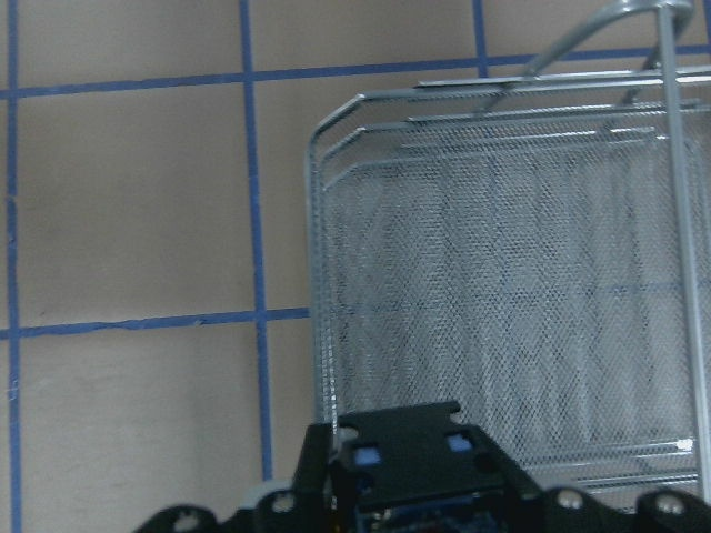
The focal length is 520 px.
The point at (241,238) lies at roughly 505 mm from the camera.
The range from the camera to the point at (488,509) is 120 mm.
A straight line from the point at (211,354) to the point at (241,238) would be 116 mm long.
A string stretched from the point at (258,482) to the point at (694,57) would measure 603 mm.
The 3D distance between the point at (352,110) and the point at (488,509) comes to 260 mm.
